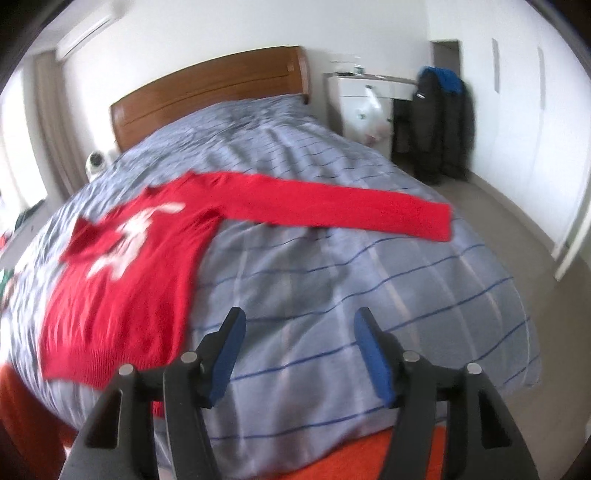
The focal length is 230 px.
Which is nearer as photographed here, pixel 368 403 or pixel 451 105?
pixel 368 403

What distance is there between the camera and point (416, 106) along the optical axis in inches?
48.85

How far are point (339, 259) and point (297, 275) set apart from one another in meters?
0.050

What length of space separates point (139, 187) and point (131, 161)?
2.655 feet

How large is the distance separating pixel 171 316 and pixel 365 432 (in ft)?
0.646

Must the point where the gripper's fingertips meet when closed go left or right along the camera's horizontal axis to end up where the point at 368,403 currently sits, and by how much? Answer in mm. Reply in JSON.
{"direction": "right", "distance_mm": 45}

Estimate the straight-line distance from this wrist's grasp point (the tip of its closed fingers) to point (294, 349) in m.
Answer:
0.051

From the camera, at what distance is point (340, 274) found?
0.227 metres

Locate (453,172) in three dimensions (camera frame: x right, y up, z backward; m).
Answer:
(1.250, 0.658, -1.441)

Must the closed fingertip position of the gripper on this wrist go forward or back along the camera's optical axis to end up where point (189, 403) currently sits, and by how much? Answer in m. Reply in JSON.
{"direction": "back", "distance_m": 0.080}

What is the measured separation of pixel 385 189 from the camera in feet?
1.025

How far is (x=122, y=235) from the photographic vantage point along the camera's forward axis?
0.324 m

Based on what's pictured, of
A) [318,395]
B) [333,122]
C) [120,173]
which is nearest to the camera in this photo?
[318,395]

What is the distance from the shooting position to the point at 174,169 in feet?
1.961

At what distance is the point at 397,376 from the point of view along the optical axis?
0.214 ft

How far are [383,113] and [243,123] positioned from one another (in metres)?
1.027

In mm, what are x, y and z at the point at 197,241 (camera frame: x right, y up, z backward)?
(-132, 17, -277)

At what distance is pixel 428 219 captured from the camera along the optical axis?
24.2 cm

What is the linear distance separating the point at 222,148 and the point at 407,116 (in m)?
1.541

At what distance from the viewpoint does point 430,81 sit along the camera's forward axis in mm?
1063

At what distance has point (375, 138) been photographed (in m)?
1.473

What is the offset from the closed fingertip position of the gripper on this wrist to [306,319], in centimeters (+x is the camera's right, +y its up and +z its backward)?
(0.5, -2.0, -6.0)

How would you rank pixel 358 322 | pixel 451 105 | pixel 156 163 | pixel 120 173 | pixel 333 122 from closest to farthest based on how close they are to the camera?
pixel 358 322 < pixel 156 163 < pixel 120 173 < pixel 451 105 < pixel 333 122

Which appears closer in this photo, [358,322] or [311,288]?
[358,322]

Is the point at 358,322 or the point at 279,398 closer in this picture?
the point at 358,322

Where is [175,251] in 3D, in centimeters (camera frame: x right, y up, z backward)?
(-16.1, 0.4, -26.7)

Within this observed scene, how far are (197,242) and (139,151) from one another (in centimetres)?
148.2
